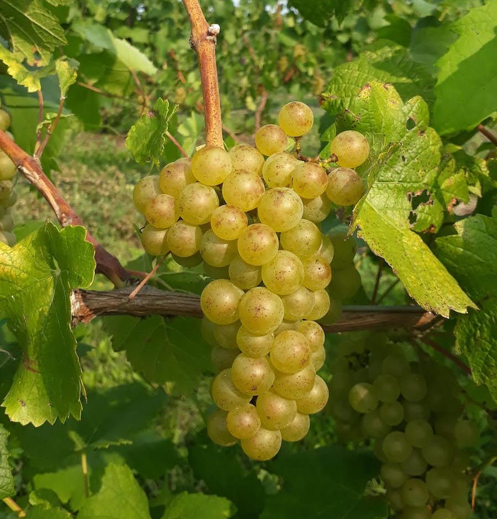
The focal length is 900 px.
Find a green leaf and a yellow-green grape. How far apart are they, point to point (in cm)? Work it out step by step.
Green leaf: at (150, 133), depth ≈ 34.6 cm
Yellow-green grape: at (260, 311), depth ≈ 31.1 cm
Offset across the image ≈ 7.9 cm
Depth offset = 34.6 − 31.1 = 3.5 cm
Total distance = √(offset across the image² + depth offset²) = √(7.9² + 3.5²) = 8.6 cm
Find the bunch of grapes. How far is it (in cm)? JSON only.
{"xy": [257, 270], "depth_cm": 32.1}
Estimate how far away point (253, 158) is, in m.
0.326
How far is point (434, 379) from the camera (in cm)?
43.4
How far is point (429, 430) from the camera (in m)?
0.426
